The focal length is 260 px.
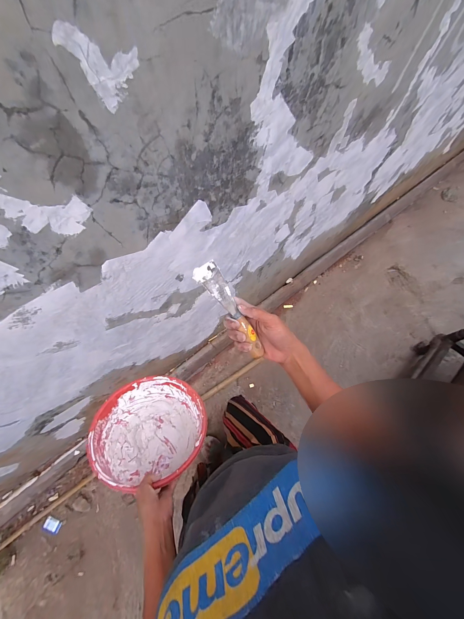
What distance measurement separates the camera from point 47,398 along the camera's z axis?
0.767m

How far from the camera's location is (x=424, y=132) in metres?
1.222

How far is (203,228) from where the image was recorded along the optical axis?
2.117 feet

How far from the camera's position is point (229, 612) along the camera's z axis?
0.660 ft

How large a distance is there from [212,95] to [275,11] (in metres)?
0.138

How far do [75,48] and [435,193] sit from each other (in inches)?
105.93

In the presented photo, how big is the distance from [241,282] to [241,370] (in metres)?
0.543

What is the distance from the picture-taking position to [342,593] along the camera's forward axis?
16.9 cm

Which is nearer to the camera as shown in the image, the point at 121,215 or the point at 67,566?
the point at 121,215

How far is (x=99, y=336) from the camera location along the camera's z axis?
0.701 m

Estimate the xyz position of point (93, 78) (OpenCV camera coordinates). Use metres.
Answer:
(-0.161, -0.268, 0.299)

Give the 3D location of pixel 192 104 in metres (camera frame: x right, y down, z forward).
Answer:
(-0.061, -0.316, 0.398)

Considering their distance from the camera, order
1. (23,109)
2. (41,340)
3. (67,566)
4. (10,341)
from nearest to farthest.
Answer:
1. (23,109)
2. (10,341)
3. (41,340)
4. (67,566)

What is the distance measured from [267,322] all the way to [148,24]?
389 mm

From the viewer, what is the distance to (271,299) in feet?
5.065

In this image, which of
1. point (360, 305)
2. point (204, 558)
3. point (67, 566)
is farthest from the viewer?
point (360, 305)

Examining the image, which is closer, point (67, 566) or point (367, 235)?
point (67, 566)

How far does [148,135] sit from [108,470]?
0.653 m

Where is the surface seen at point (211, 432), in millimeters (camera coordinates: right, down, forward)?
(-100, 611, 1281)

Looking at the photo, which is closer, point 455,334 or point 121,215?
point 121,215

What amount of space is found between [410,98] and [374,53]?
0.412 metres

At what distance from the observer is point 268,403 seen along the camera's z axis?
1353 mm

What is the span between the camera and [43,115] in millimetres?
295
